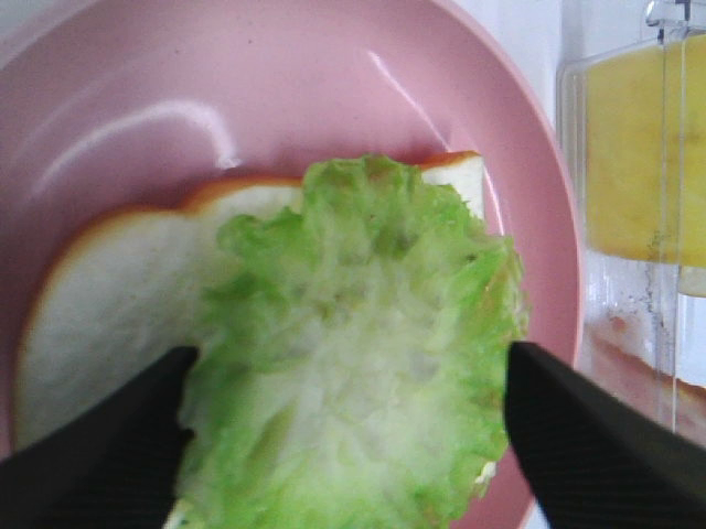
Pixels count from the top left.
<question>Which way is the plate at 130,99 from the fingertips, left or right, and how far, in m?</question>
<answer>left by 0.050 metres</answer>
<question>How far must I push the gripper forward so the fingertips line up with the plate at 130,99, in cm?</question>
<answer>approximately 2.7 centimetres</answer>
